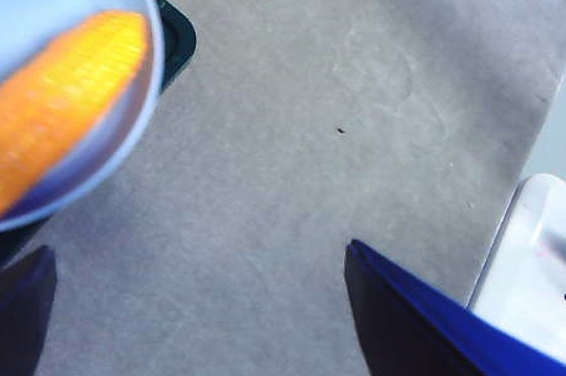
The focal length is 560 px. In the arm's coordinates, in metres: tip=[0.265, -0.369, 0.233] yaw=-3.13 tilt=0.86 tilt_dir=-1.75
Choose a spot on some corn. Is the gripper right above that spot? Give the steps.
Corn: pixel (25, 127)
Spot straight below the gripper: (122, 356)
Offset right in the picture ≈ -0.059 m
Offset up in the picture ≈ 0.097 m
Picture right, in the arm's axes = (cos(yaw), sin(yaw)) = (cos(-3.13), sin(-3.13)) = (-1.000, -0.012)
Picture up, in the arm's axes = (-sin(yaw), cos(yaw)) = (0.012, -1.000)
Move = offset right × picture right + offset up × picture up = -0.059 × (-1.000, -0.012) + 0.097 × (0.012, -1.000) = (0.060, -0.096) m
Goal = tip + move = (0.265, -0.369) + (0.060, -0.096) = (0.325, -0.465) m
Length of the move = √(0.060² + (-0.096)²) = 0.113 m
Lined up (within 0.02 m)? 0.113 ≥ 0.02, so no
